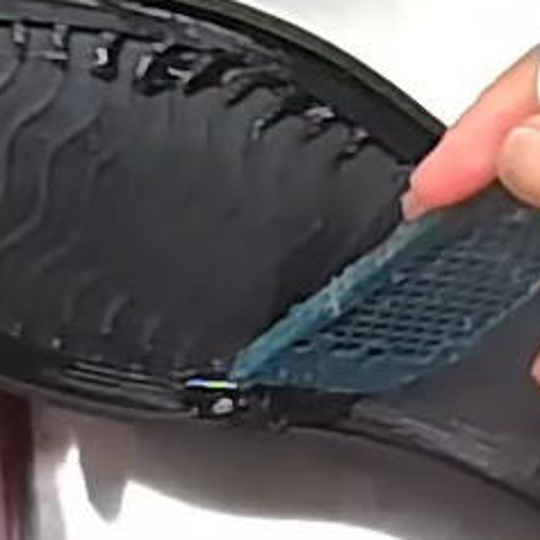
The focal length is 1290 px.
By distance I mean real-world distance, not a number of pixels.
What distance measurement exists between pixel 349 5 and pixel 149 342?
14.4 cm

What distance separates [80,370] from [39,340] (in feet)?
0.036

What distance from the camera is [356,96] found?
27.5cm

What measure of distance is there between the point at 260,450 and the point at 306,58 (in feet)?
0.391

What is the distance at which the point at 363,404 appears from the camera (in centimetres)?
28.3

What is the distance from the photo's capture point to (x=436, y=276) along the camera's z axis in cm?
25.0

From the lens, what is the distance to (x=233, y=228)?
27.6 cm

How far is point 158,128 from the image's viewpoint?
0.880 feet

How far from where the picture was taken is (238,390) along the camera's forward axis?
275 mm

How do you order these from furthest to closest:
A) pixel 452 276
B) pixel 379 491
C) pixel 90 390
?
pixel 379 491 > pixel 90 390 > pixel 452 276

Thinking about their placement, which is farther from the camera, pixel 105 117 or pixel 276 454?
pixel 276 454

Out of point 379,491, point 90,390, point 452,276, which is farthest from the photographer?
point 379,491

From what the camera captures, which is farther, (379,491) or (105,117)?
(379,491)

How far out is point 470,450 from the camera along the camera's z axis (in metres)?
0.293

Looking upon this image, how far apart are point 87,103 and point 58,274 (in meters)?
0.036

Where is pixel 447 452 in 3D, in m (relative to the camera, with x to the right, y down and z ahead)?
(0.040, 0.041, 0.292)

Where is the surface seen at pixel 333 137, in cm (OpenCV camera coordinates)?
(1.4, -2.8, 27.6)

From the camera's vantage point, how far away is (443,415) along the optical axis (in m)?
0.289

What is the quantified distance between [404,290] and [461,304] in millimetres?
13

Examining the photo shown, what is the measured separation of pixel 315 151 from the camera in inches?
10.87

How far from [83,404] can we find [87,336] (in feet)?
0.048

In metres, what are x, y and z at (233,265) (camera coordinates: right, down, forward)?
(-0.008, -0.001, 0.277)

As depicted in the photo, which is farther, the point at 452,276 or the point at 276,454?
the point at 276,454
